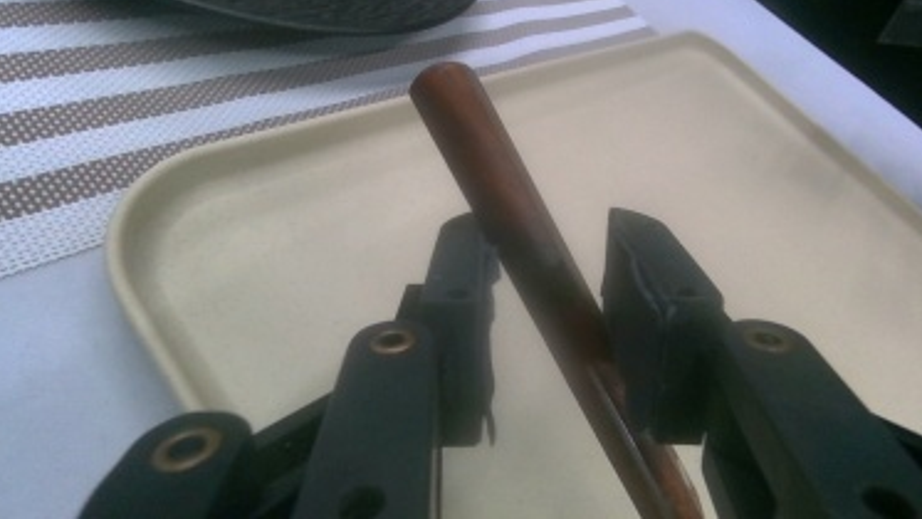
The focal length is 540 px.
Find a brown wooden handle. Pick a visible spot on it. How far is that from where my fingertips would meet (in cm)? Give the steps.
Where the fingertips would meet: pixel (542, 258), depth ≈ 11.4 cm
Brown wooden handle: pixel (493, 161), depth ≈ 8.7 cm
Forward = object depth - fingertip depth = 8.7 - 11.4 = -2.7 cm
Right of the fingertips ≈ -1.0 cm
Down from the fingertips ≈ -1.7 cm
Distance = √(forward² + right² + down²) = √((-2.7)² + (-1.0)² + (-1.7)²) = 3.3 cm
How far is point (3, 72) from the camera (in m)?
0.15
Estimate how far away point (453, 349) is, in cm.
7.5
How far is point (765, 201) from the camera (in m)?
0.28
